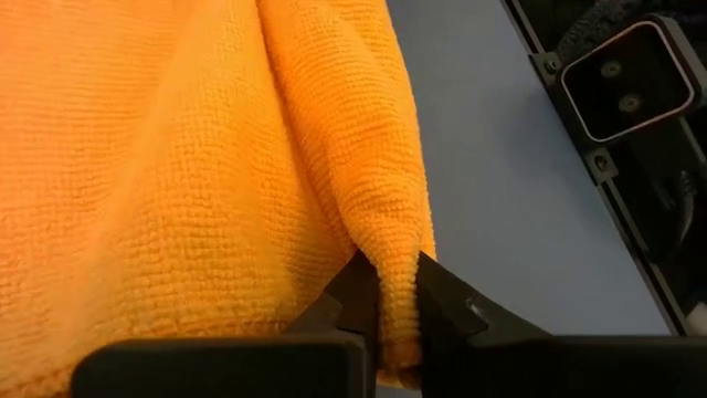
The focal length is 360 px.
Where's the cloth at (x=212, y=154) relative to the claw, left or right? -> Pretty sure it's left.
